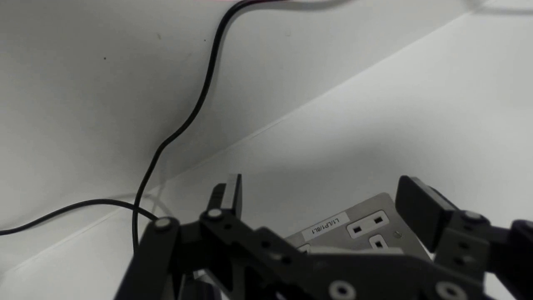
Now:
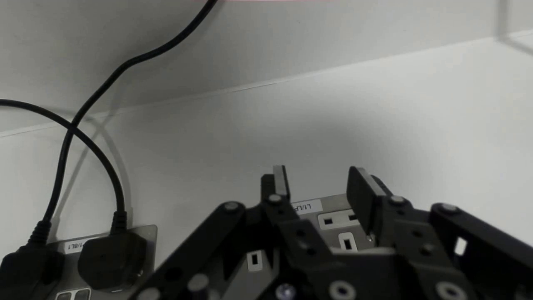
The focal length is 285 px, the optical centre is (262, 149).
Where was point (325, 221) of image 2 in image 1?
[354, 230]
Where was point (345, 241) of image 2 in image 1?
[377, 243]
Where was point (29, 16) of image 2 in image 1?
[87, 137]
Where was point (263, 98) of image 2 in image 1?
[276, 136]
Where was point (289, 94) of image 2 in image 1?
[297, 126]
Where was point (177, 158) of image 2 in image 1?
hidden
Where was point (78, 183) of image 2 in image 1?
hidden
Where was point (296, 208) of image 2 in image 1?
[326, 225]
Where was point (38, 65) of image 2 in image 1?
[100, 168]
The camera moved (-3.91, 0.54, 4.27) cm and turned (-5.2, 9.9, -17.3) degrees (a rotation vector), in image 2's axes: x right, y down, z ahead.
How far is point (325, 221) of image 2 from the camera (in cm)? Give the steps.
Match in image 1: (354, 230)
Lens distortion: small
Corrected for the turn = (354, 230) rotated by (5.2, -9.9, 17.3) degrees = (279, 216)
Disparity in x = 279 - 325 = -46 px
Pixels from centre = 279 - 262 = 17 px
Depth = (focal length * move right - pixels from centre * move ahead) / disparity = (285 * (-3.91) - 17 * 4.27) / (-46) = (-1114.35 - 72.59) / (-46) = -1186.94 / (-46) = 25.8 cm
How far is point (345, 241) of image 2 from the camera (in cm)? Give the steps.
Match in image 1: (377, 243)
Lens distortion: small
Corrected for the turn = (377, 243) rotated by (5.2, -9.9, 17.3) degrees = (295, 232)
Disparity in x = 295 - 345 = -50 px
Pixels from centre = 295 - 262 = 33 px
Depth = (focal length * move right - pixels from centre * move ahead) / disparity = (285 * (-3.91) - 33 * 4.27) / (-50) = (-1114.35 - 140.91) / (-50) = -1255.26 / (-50) = 25.1 cm
